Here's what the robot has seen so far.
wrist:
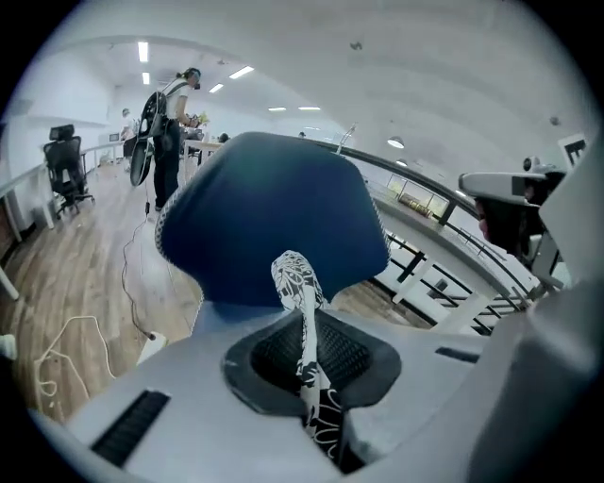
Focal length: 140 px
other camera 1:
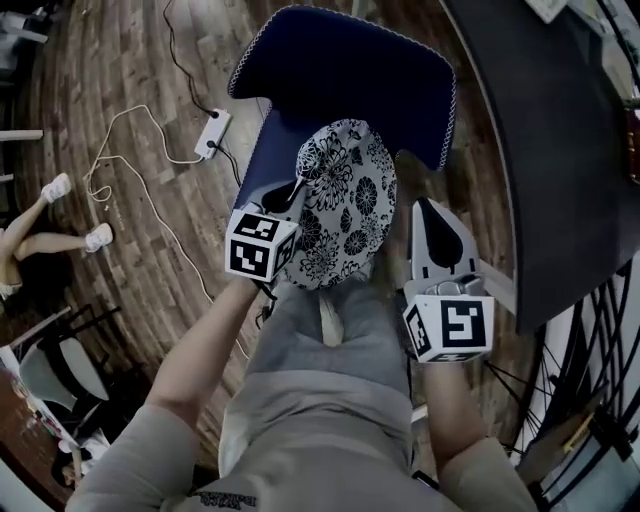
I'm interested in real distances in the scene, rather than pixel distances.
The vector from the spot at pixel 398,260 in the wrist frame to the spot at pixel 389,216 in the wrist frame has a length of 0.813 meters.
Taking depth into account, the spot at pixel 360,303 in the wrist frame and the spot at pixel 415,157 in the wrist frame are 6.416 meters apart.
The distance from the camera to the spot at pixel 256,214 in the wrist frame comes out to 0.232 meters.
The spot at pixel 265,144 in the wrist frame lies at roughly 0.206 meters from the camera.
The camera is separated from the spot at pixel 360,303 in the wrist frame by 1.021 meters.
